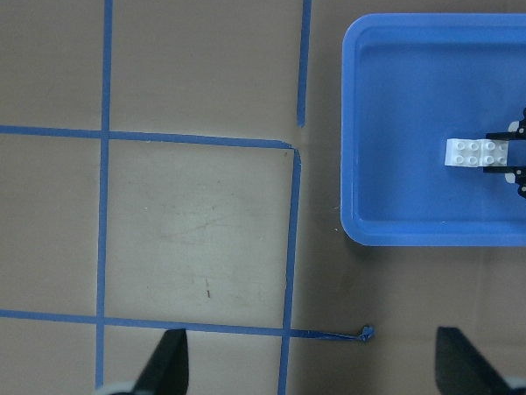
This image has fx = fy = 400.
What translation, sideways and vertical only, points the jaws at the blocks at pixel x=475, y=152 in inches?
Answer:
Just 8.4 inches right and 2.5 inches up.
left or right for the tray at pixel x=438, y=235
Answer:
For the tray at pixel x=438, y=235, it's right.
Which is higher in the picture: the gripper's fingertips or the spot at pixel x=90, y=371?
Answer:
The gripper's fingertips are higher in the picture.
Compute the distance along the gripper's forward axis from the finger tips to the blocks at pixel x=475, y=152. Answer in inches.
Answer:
About 12.7 inches.
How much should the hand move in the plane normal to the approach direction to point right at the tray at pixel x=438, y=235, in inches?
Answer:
Move the gripper 6.7 inches right and 1.3 inches down.
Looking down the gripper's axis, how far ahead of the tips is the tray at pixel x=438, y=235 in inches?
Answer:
Still 12.3 inches.
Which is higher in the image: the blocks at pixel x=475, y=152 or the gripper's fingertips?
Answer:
In the image, the blocks at pixel x=475, y=152 appears higher than the gripper's fingertips.
